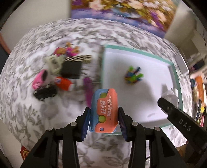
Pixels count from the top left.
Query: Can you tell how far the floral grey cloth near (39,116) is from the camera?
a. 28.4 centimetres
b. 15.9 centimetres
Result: b
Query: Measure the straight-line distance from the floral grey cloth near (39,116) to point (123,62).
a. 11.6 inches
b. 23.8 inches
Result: a
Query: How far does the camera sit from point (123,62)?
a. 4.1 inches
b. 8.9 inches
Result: b
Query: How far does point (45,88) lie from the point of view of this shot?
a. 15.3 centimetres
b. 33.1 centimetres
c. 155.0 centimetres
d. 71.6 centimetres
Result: a
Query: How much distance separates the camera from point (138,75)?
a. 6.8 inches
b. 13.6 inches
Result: a
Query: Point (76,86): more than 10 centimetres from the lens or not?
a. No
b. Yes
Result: b
